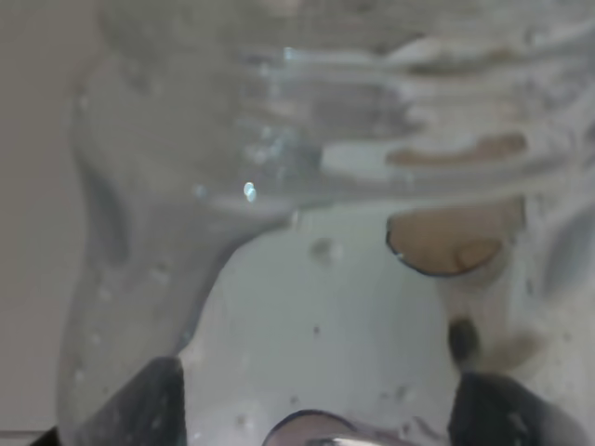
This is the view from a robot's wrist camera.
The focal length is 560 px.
### How far do you reckon pixel x=39, y=232 is from pixel x=32, y=157?
(A) 70 millimeters
(B) 23 millimeters
(C) 40 millimeters
C

### distance camera pixel x=32, y=157
(A) 295 millimeters
(B) 161 millimeters
(C) 543 millimeters
A

### depth from camera for pixel x=39, y=232
(A) 701 millimeters
(B) 1090 millimeters
(C) 290 millimeters
(D) 451 millimeters
C

### What's the camera's distance to pixel x=73, y=216?
(A) 287 millimeters
(B) 152 millimeters
A

### Give the depth of pixel x=67, y=214 relative to the camera.
(A) 288 millimeters
(B) 144 millimeters
(C) 36 millimeters
(D) 72 millimeters
A

### Where along the depth axis is pixel x=70, y=214, counting from the camera?
(A) 633 millimeters
(B) 288 millimeters
(C) 131 millimeters
B

### Distance between pixel x=73, y=216 and pixel x=70, y=214 please
Report lengths in mm.
2 millimeters.

